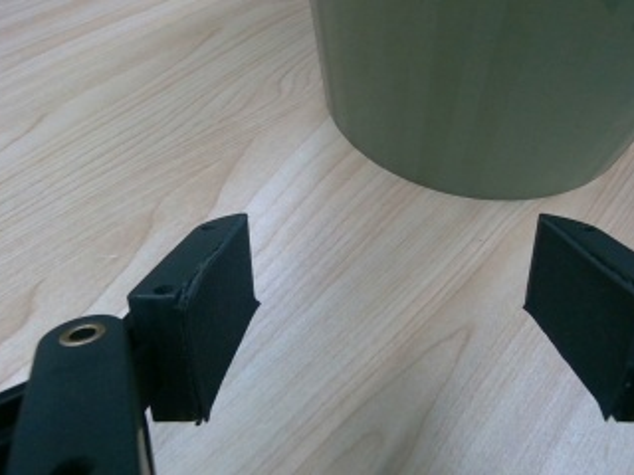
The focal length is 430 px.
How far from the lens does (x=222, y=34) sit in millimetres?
272

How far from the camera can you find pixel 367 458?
0.426 feet

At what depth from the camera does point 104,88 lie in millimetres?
247

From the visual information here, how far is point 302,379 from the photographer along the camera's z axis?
0.15 meters

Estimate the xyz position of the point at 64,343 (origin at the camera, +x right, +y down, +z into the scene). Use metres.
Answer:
(-0.039, 0.017, 0.071)

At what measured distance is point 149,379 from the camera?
76 mm

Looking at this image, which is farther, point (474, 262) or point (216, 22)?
point (216, 22)

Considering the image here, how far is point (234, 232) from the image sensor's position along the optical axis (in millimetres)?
96

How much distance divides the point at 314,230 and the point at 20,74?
203mm

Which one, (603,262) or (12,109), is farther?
(12,109)

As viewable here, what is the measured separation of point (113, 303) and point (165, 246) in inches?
1.14

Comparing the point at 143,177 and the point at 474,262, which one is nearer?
the point at 474,262

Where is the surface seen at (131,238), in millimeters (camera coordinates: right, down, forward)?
(-76, 0, 185)

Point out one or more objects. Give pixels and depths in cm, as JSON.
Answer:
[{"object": "bin wall", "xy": [492, 90], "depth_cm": 13.8}]

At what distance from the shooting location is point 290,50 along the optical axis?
0.850 feet

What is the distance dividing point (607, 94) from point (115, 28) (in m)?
0.28

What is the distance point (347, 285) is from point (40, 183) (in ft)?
0.49

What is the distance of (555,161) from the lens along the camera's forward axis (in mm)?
160
